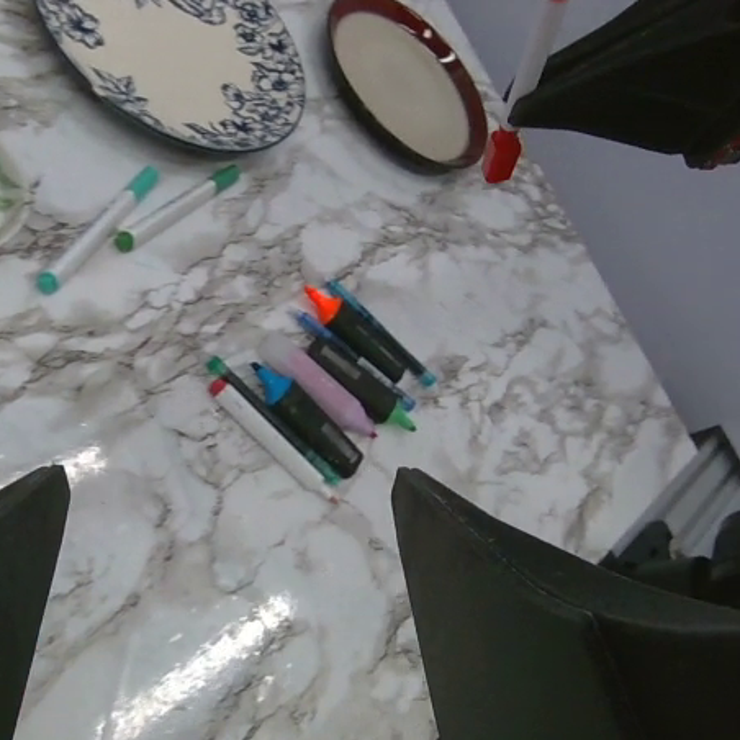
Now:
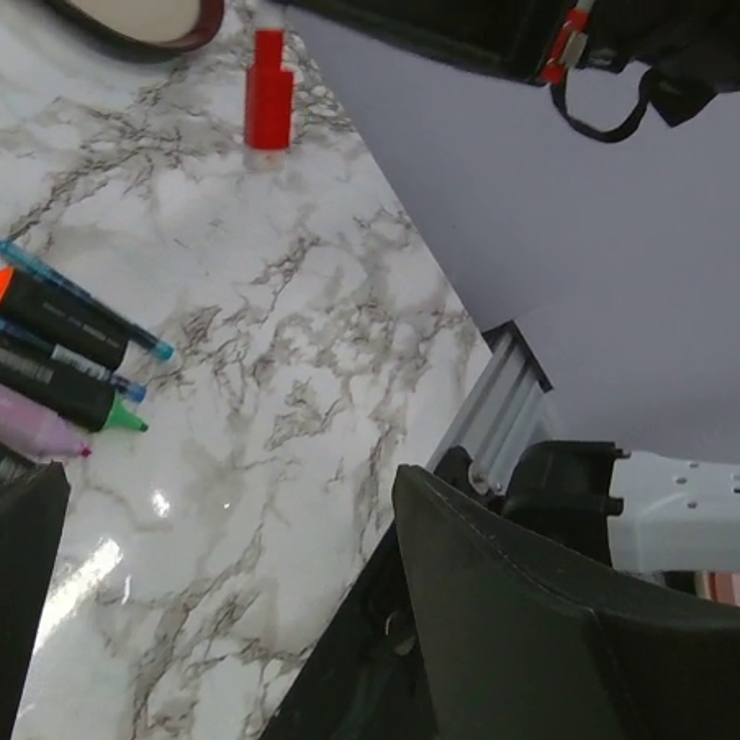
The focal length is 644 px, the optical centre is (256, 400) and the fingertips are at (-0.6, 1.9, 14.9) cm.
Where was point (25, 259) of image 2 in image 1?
[345, 295]
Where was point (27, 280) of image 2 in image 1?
[347, 308]
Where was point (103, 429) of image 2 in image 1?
[386, 423]
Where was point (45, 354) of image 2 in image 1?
[354, 360]
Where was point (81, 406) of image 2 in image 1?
[373, 402]
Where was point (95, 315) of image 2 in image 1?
[387, 341]
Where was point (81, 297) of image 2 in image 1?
[378, 327]
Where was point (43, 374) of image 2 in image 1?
[354, 372]
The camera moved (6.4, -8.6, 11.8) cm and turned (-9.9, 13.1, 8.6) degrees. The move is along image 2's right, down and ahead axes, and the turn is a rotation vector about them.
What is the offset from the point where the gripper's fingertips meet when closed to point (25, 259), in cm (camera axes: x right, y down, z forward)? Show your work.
Match in image 1: (345, 295)
Lens distortion: small
Without the rotation = (345, 295) rotated by (9.9, -13.1, -8.6) degrees = (172, 175)
Disparity in x = 172 - 25 = 147 px
Pixels from centre = 172 - 256 = -84 px
Depth = (focal length * move right - pixels from centre * move ahead) / disparity = (644 * 6.4 - (-84) * 11.8) / 147 = (4121.6 - (-991.2)) / 147 = 5112.8 / 147 = 34.8 cm
Right of the camera = (x - centre x) * depth / focal length = (25 - 256) * 34.8 / 644 = -12.5 cm
Down from the camera = (y - centre y) * depth / focal length = (259 - 400) * 34.8 / 644 = -7.6 cm
Offset = (right, down, depth) - fingertips = (-12.5, -7.6, 34.8) - (-0.6, 1.9, 14.9) = (-11.9, -9.5, 19.9) cm
Would closing now pinch that exact spot? no
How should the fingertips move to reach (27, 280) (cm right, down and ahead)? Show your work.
Match in image 1: (347, 308)
Lens distortion: small
Without the rotation = (347, 308) rotated by (9.9, -13.1, -8.6) degrees = (176, 189)
Disparity in x = 176 - 27 = 149 px
Pixels from centre = 176 - 256 = -80 px
Depth = (focal length * move right - pixels from centre * move ahead) / disparity = (644 * 6.4 - (-80) * 11.8) / 149 = (4121.6 - (-944)) / 149 = 5065.6 / 149 = 34.0 cm
Right of the camera = (x - centre x) * depth / focal length = (27 - 256) * 34.0 / 644 = -12.1 cm
Down from the camera = (y - centre y) * depth / focal length = (280 - 400) * 34.0 / 644 = -6.3 cm
Offset = (right, down, depth) - fingertips = (-12.1, -6.3, 34.0) - (-0.6, 1.9, 14.9) = (-11.5, -8.2, 19.1) cm
Would closing now pinch that exact spot? no
